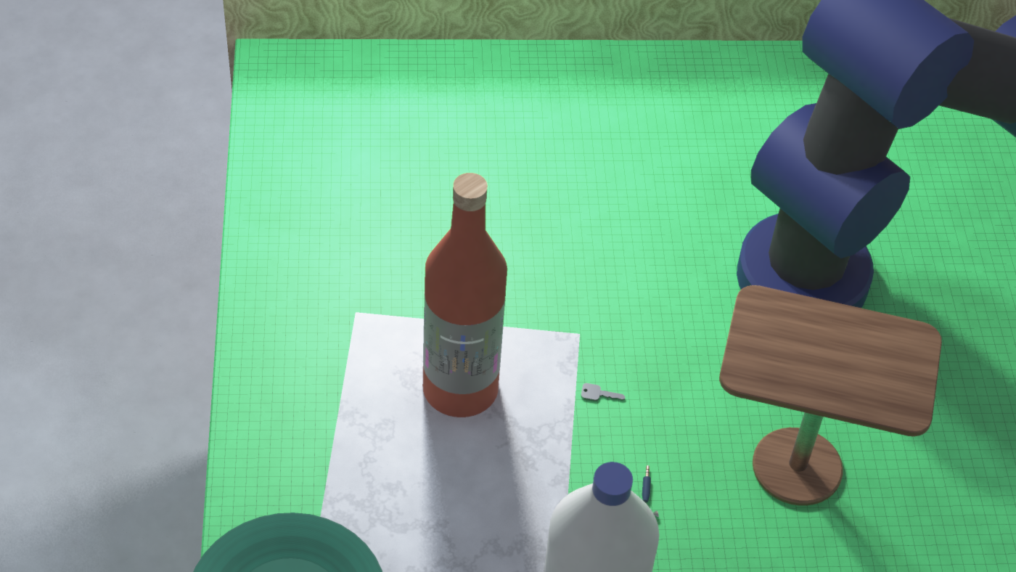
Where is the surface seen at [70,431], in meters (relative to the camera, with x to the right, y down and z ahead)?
(-0.662, 0.220, 2.761)

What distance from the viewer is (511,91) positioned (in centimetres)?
208.0

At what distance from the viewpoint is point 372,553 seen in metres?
1.673

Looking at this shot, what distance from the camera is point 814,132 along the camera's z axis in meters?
1.744

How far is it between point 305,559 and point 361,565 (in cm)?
5.5

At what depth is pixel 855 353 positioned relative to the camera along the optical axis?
5.374 feet

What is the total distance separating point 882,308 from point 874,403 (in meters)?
0.321

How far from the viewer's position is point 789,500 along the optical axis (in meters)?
1.747

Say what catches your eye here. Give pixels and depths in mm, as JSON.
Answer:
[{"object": "plug", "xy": [646, 485], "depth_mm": 1748}]

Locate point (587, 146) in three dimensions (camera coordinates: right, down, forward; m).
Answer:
(0.089, -0.156, 2.032)

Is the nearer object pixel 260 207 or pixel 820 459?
pixel 820 459

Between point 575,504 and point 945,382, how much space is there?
1.911ft

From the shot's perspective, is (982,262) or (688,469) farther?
(982,262)

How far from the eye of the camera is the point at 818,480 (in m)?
1.762

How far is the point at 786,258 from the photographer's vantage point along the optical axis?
1856 millimetres

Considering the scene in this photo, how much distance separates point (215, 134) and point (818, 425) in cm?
169.8

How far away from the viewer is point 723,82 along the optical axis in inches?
82.88
